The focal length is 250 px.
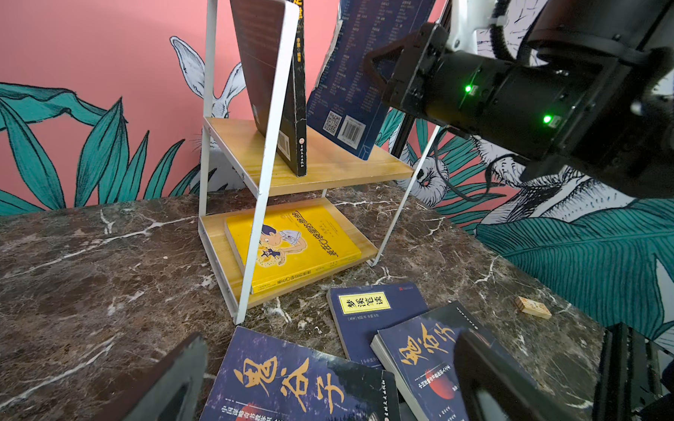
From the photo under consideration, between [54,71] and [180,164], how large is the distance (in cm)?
21.9

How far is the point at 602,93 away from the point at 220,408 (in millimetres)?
390

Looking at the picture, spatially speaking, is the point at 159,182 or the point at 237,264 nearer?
the point at 237,264

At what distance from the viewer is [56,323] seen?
0.957 ft

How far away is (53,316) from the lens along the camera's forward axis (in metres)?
0.296

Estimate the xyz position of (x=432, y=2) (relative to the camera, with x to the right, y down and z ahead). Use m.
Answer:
(0.094, -0.193, 0.246)

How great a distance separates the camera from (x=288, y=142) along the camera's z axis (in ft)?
0.922

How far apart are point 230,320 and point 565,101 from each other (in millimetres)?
413

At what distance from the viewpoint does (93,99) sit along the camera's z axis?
1.260ft

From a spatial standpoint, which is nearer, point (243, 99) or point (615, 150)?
point (615, 150)

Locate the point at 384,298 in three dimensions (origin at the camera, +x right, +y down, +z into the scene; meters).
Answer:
(0.083, 0.145, 0.462)

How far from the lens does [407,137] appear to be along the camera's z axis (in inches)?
38.11

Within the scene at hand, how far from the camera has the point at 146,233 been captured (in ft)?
1.418

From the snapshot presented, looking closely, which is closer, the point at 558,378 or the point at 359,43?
the point at 359,43

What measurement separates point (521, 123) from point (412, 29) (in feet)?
0.492

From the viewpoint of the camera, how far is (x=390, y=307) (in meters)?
0.451

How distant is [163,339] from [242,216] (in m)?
0.200

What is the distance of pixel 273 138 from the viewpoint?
0.228m

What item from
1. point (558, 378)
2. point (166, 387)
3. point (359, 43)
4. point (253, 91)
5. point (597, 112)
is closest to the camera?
point (166, 387)

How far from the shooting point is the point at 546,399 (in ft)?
0.220

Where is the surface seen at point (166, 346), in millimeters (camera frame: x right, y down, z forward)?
(-210, 156, 309)

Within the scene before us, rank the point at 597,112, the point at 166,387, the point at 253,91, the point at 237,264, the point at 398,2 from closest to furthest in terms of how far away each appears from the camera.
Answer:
the point at 166,387 < the point at 597,112 < the point at 398,2 < the point at 253,91 < the point at 237,264

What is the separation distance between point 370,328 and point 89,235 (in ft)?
1.554
